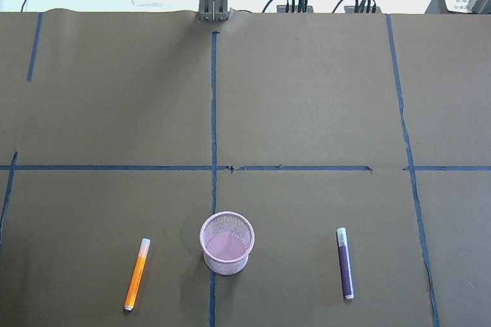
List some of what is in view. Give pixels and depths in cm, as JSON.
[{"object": "aluminium frame post", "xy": [213, 6], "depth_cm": 98.8}]
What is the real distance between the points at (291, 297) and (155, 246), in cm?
26.9
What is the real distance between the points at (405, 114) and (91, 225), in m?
0.685
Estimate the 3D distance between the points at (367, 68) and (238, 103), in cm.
30.0
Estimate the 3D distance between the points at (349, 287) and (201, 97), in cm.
49.8
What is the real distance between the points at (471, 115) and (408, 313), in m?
0.458
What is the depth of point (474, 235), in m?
0.855
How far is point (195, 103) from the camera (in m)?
0.951
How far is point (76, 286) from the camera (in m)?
0.814
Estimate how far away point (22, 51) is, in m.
0.994
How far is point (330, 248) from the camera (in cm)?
84.3
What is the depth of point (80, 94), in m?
0.958
